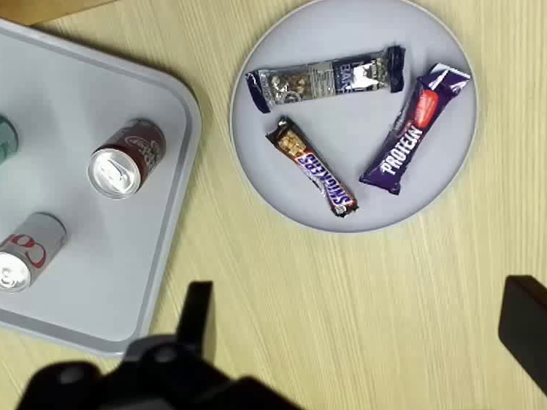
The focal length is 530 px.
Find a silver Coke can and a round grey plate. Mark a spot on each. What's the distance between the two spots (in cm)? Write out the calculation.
Silver Coke can: at (35, 245), depth ≈ 60.5 cm
Round grey plate: at (347, 121), depth ≈ 59.0 cm
Difference in the image plane ≈ 37.8 cm
Depth difference = 60.5 − 59.0 = 1.5 cm
Straight-line distance = √(difference in the image plane² + depth difference²) = √(37.8² + 1.5²) = 37.8 cm
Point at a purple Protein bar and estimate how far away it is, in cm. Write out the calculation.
Position in the image: (407, 135)
Opposite edges: (376, 186), (451, 67)
Apparent size = √((451 − 376)² + (186 − 67)²) = 141 px
Actual size ≈ 14.3 cm
Depth = focal length × actual size ÷ apparent size = 530 × 14.3 ÷ 141 = 53.8 cm
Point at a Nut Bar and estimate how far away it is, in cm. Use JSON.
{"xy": [326, 78], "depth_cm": 55.1}
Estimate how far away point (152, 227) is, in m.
0.672
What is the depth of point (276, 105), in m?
0.587
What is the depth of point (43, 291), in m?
0.734
